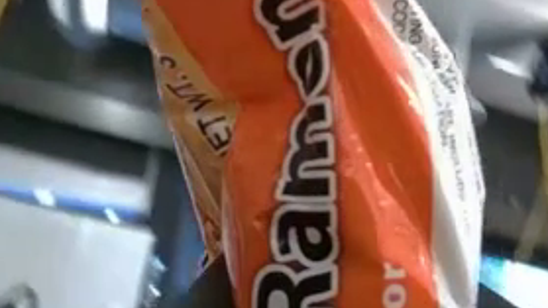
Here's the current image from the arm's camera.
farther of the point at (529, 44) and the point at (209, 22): point at (529, 44)
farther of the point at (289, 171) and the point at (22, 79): point at (22, 79)
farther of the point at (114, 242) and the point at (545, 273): point at (545, 273)
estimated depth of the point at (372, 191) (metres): 0.07
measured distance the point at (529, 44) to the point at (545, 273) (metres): 1.50
